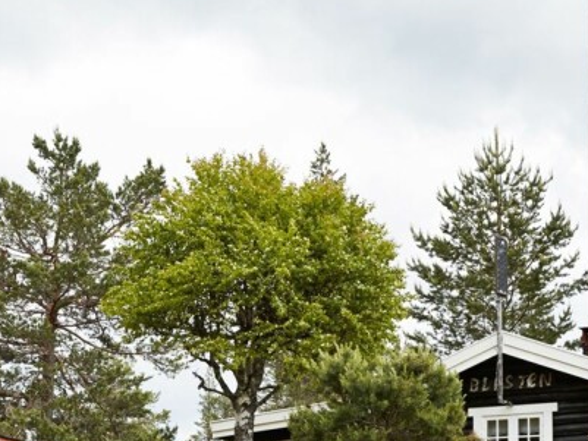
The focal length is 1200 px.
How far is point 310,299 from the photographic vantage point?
27.8 meters

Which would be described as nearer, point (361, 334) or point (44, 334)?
point (361, 334)

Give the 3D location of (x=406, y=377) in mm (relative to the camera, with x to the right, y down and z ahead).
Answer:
(1659, 2332, 18110)

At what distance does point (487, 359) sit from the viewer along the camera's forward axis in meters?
26.3

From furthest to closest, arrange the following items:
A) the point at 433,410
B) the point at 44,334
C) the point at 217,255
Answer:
1. the point at 44,334
2. the point at 217,255
3. the point at 433,410

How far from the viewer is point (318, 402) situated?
20.4 m

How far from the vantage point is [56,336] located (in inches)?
1603

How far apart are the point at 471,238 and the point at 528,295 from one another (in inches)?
112

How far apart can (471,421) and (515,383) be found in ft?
4.30

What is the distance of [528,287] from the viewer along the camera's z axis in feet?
140

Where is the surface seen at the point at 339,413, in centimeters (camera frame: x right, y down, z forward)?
(66, 287, 1795)

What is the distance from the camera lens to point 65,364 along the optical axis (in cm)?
4069

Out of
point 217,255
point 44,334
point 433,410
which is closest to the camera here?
point 433,410

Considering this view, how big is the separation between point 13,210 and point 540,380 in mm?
21213

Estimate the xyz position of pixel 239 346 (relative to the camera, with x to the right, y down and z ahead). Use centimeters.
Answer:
(-124, 287, 2736)

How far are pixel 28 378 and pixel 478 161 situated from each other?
17742 millimetres

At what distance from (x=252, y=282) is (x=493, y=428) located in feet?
20.1

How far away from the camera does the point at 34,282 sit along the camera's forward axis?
39845 mm

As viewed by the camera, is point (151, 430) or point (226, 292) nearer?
point (226, 292)

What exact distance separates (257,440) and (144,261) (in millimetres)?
5896

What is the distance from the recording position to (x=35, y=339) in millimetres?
40376

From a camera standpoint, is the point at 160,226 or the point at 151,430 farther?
the point at 151,430

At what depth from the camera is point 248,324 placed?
27845mm
